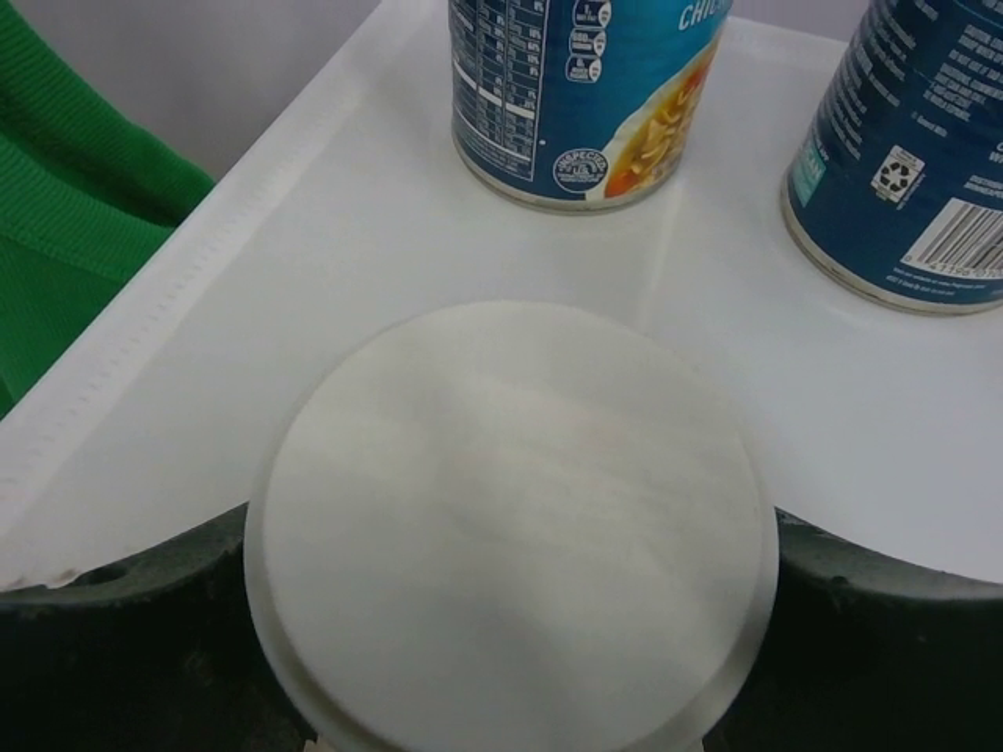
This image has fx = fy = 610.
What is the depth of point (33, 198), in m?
0.162
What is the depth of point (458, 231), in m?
0.197
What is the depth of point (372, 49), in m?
0.238
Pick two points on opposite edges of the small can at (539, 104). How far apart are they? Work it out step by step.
True size ≈ 7.5 cm
Endpoints: (453, 104), (696, 104)
Apparent size = 696 − 453 = 243 px
